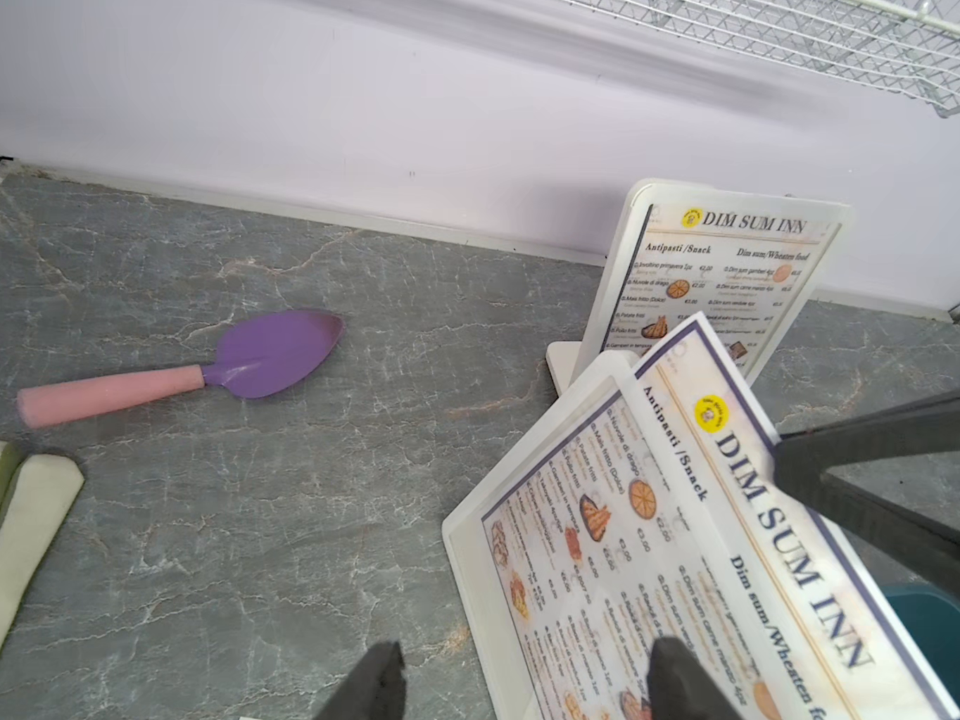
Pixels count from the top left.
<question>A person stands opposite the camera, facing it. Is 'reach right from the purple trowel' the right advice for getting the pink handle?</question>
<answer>yes</answer>
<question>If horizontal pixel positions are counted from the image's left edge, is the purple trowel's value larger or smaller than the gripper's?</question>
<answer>smaller</answer>
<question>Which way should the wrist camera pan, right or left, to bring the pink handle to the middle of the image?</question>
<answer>left</answer>
